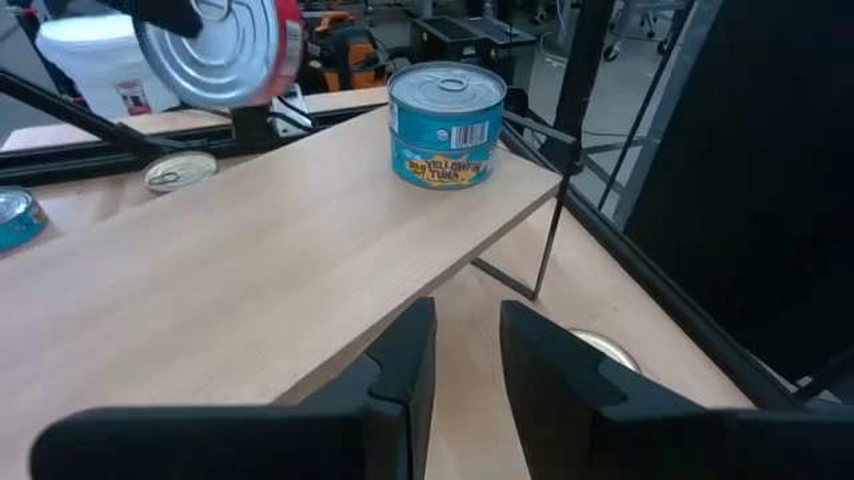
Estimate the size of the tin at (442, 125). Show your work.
Physical span ≈ 7.8 cm
Endpoints: (390, 125), (501, 125)
Span in pixels = 501 - 390 = 111 px
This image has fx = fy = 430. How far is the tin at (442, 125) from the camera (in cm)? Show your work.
Distance = focal length · physical span / span in pixels = 430 · 7.8 / 111 = 30.2 cm
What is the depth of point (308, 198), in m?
0.309
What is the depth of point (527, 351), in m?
0.083
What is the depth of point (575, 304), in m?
0.429
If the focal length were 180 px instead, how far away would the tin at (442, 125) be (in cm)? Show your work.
Distance = focal length · physical span / span in pixels = 180 · 7.8 / 111 = 12.6 cm
